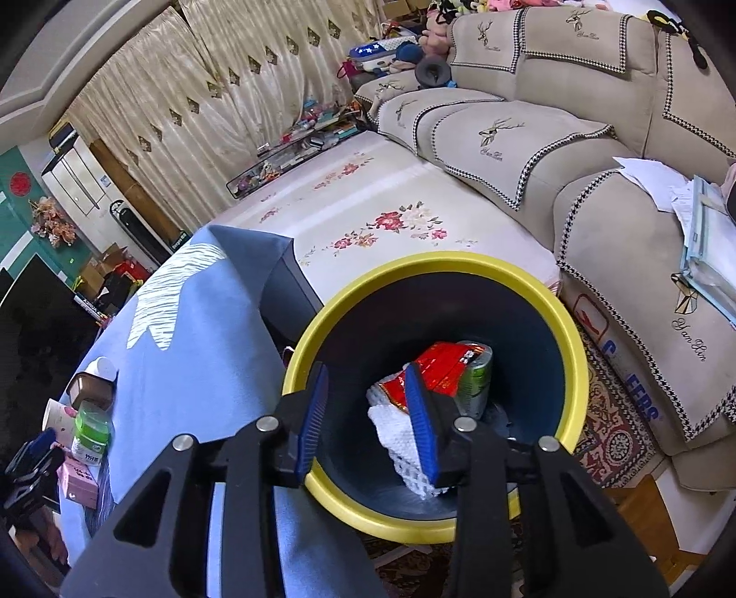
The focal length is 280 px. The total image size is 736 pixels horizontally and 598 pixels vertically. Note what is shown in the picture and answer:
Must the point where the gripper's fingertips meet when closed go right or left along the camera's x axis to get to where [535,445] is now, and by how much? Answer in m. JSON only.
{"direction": "right", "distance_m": 0.048}

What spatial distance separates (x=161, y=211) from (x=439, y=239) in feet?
8.864

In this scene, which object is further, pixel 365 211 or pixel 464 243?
pixel 365 211

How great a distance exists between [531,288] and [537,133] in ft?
2.621

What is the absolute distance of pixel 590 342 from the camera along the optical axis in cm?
69.6

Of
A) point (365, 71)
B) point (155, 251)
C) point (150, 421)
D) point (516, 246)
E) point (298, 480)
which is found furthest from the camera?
point (155, 251)

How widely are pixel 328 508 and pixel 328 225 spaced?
125.1 centimetres

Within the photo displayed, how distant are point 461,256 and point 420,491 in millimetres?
222

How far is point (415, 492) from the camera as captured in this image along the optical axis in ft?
0.731

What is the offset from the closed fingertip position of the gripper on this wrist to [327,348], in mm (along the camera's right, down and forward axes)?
(-36, 7, 131)

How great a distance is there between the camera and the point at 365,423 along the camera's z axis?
0.293m

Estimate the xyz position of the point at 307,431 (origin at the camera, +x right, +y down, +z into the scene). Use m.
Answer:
(-0.018, 0.040, 0.079)

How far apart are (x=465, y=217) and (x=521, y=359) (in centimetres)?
84.7

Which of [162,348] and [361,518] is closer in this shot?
[361,518]

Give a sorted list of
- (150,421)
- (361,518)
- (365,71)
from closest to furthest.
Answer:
(361,518)
(150,421)
(365,71)

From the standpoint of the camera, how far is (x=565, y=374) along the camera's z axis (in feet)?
0.515

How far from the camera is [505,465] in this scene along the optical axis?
56 millimetres

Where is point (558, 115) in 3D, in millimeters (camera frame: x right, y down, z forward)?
(723, -699, 694)

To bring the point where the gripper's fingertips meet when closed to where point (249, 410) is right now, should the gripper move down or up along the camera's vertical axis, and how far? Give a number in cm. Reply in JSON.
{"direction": "down", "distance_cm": 4.1}

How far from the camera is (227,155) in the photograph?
86.74 inches

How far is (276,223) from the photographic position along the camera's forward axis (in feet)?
5.062

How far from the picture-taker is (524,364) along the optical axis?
238 mm

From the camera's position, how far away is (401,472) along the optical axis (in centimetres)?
23.1

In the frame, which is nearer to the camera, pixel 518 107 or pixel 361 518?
pixel 361 518

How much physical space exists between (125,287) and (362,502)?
239.3 centimetres

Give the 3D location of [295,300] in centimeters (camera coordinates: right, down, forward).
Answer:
(-12.8, -0.3, 51.2)

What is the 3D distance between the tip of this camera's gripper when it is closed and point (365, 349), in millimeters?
162
